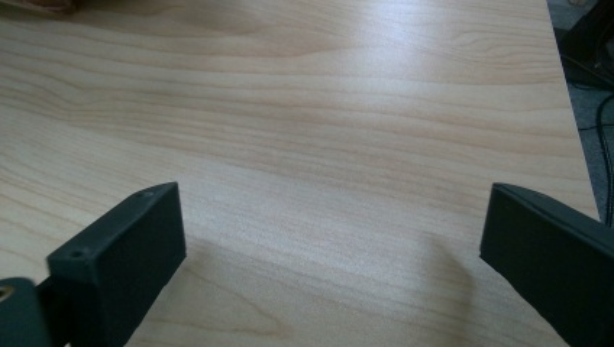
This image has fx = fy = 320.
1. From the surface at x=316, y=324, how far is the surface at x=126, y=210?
62 mm
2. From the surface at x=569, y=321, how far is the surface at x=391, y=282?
45 mm
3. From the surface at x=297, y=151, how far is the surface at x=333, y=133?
17 mm
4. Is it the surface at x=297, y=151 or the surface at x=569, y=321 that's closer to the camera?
the surface at x=569, y=321
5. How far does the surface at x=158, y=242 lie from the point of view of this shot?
73 mm
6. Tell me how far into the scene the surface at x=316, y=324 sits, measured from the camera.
94 mm
